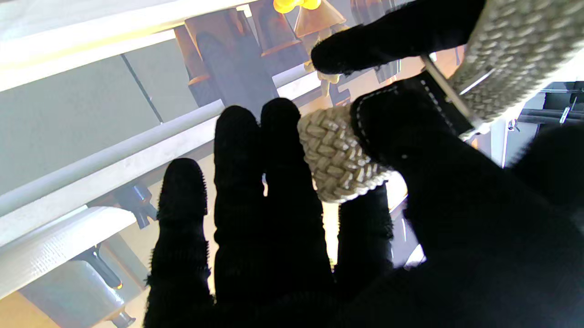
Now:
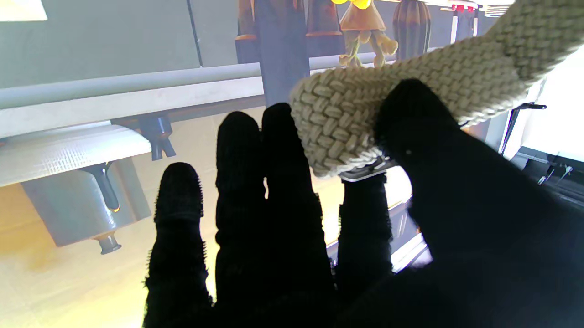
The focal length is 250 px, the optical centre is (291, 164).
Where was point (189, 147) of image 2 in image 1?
hidden
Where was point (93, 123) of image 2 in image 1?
[70, 213]
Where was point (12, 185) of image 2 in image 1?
[10, 295]
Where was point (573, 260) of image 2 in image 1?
on the gripper
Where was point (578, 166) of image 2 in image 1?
out of view
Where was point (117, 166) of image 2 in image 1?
[108, 245]
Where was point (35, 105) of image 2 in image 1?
[8, 214]
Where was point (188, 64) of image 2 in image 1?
[147, 126]
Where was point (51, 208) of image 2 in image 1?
[55, 304]
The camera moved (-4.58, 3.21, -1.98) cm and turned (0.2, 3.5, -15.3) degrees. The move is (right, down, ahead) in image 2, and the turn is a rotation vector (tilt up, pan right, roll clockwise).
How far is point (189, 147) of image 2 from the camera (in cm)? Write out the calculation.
Match in image 1: hidden, so can't triangulate
Depth ≈ 34.4 cm
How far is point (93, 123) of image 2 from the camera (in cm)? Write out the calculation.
Match in image 1: (70, 213)
Lens distortion: small
Without the rotation = (70, 213) rotated by (-0.2, -3.5, 15.3) degrees = (36, 151)
Disparity in x = 36 - 93 = -57 px
Pixels from centre = 36 - 291 = -255 px
Depth = (focal length * move right - pixels from centre * move ahead) / disparity = (250 * (-4.58) - (-255) * (-1.98)) / (-57) = (-1145 - 504.9) / (-57) = -1649.9 / (-57) = 28.9 cm
